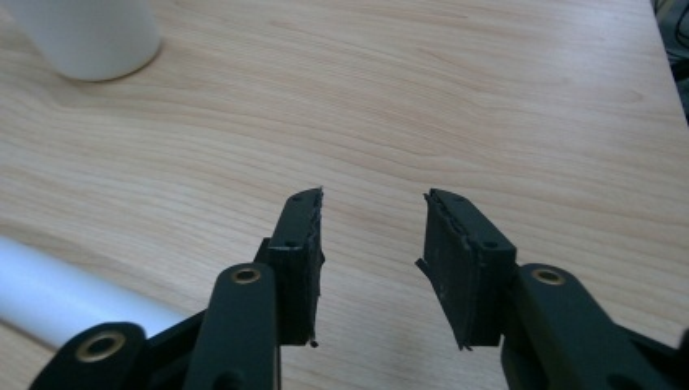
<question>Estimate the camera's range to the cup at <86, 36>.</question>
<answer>About 0.205 meters</answer>
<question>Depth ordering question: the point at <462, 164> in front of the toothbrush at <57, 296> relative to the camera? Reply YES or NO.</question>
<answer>NO</answer>
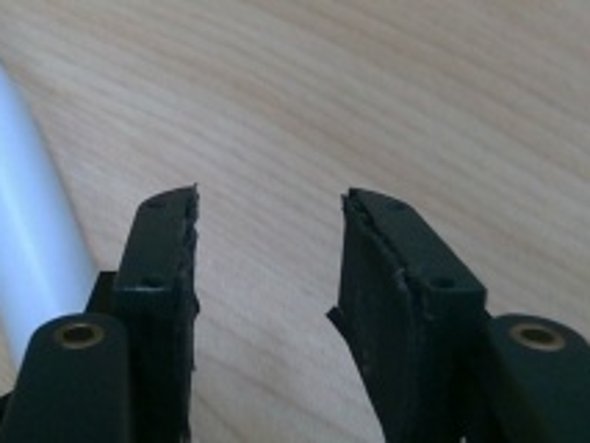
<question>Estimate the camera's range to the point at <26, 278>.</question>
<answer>About 0.140 meters</answer>
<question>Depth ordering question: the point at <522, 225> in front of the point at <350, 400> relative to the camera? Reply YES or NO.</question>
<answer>NO</answer>
